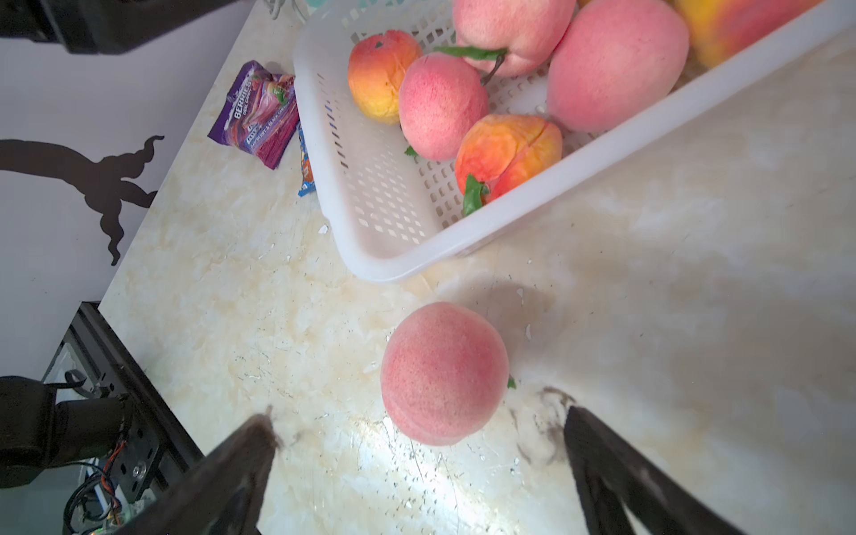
image from the wrist: is it up or down to get on the white perforated basket near (390, 201)

Up

Up or down from the gripper's aim in the wrist cam: how far to the wrinkled orange peach near (384, 54)?

0.119 metres up

How far is the white perforated basket near (390, 201) laterally from where the fingertips are?

0.025 metres to the left

left or right of the jaws: the large pink peach near (444, 368)

Right

